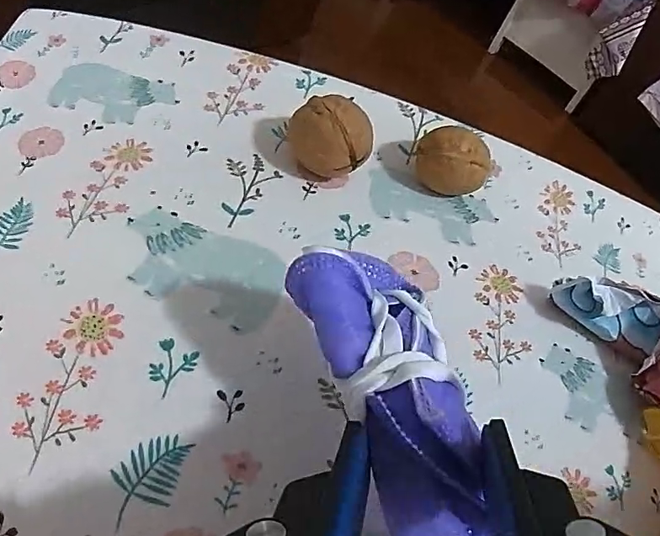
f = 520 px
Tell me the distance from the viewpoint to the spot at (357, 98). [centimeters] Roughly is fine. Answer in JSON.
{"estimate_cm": 26}
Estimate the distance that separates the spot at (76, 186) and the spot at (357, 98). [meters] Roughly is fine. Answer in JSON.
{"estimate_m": 0.15}
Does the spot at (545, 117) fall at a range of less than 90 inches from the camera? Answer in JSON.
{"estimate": true}
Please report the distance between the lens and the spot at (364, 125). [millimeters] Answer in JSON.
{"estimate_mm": 220}
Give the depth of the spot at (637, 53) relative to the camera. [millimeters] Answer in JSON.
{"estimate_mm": 1241}
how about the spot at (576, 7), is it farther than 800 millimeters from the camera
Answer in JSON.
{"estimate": true}
